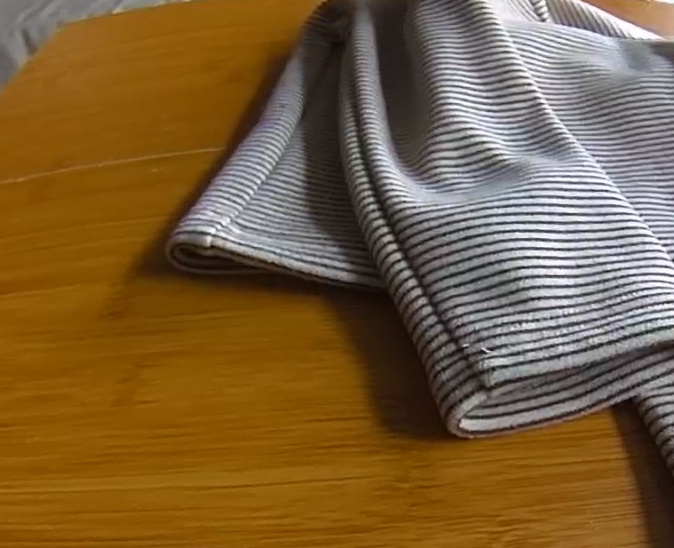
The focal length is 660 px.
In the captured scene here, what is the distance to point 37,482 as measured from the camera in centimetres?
17.5

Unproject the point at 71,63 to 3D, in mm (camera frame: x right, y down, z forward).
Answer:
(-190, -155, 432)

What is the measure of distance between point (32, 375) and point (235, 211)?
0.093 m

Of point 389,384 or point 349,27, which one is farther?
point 349,27

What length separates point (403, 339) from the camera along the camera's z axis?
0.683ft

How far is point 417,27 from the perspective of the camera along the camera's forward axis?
304 millimetres

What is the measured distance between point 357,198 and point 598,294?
0.091 meters

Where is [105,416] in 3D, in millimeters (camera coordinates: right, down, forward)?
(-72, 41, 192)

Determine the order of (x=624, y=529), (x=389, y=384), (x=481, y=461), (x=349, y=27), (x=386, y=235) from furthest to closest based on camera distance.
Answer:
(x=349, y=27)
(x=386, y=235)
(x=389, y=384)
(x=481, y=461)
(x=624, y=529)

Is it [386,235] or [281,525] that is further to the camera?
[386,235]

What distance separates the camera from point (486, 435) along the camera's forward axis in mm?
177

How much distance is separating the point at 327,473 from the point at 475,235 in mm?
86

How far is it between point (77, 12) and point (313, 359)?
0.893 m

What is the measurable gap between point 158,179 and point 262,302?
0.102 m

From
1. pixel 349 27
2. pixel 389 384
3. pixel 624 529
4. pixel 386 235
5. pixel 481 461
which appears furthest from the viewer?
pixel 349 27

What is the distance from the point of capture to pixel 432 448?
0.176 m

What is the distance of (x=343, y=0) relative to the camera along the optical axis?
371 mm

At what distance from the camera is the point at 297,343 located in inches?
8.26

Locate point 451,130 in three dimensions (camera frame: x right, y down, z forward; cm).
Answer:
(4.4, -5.8, 25.8)

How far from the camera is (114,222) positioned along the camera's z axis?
270mm

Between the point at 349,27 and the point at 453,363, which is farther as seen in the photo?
the point at 349,27

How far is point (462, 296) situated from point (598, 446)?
0.059 m

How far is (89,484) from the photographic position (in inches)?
6.87
